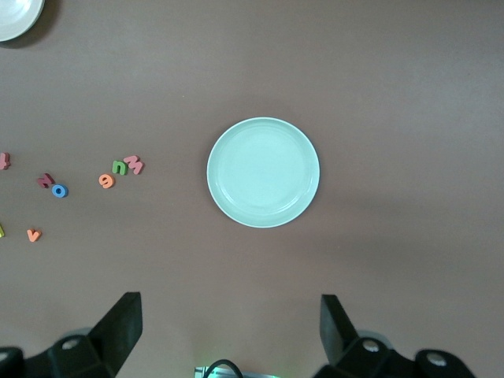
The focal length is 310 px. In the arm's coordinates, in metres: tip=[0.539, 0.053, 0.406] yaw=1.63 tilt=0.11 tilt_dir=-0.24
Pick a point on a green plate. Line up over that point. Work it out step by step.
Green plate: pixel (263, 172)
Where the gripper would land: (252, 174)
Error right in the picture ≈ 0.019 m
Error up in the picture ≈ 0.002 m
Picture right, in the arm's axes = (cos(yaw), sin(yaw)) = (cos(1.63), sin(1.63)) = (-0.059, 0.998)
Picture up, in the arm's axes = (-sin(yaw), cos(yaw)) = (-0.998, -0.059)
Move = error right · picture right + error up · picture up = 0.019 · (-0.059, 0.998) + 0.002 · (-0.998, -0.059) = (-0.003, 0.019) m
Target = tip + move = (0.539, 0.053) + (-0.003, 0.019) = (0.536, 0.072) m
Distance to move = √((-0.003)² + 0.019²) = 0.019 m
Lined up before moving (within 0.02 m)? 0.019 < 0.02, so yes
